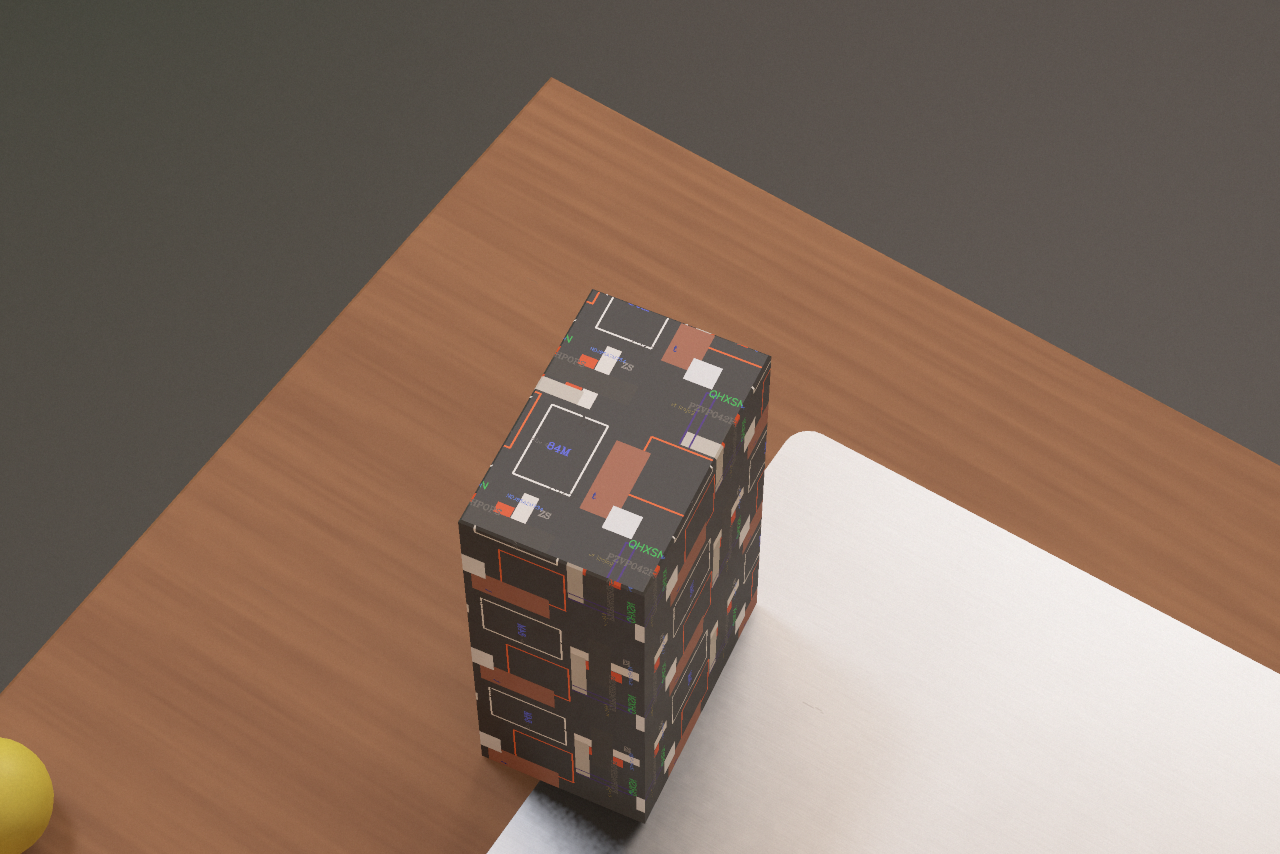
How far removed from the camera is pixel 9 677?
1822 mm

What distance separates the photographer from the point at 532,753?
1.061 m

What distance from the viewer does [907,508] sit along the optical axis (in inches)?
44.79

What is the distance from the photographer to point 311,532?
1.133 meters

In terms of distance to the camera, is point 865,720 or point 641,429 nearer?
point 641,429

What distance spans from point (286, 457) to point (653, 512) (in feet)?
0.807

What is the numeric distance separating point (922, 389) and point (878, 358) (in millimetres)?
22

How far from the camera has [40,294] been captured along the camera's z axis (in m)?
1.973

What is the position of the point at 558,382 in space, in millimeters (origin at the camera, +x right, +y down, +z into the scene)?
(-26, -14, 974)

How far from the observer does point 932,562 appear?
112.5 cm

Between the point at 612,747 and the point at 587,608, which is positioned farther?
the point at 612,747

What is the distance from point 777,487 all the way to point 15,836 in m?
0.307

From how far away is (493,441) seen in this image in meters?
1.155

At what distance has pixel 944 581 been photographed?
1.121m

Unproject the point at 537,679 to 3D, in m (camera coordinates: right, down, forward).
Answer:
(-0.034, 0.084, 1.012)

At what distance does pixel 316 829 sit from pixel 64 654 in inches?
4.64

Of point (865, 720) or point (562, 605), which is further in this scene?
point (865, 720)
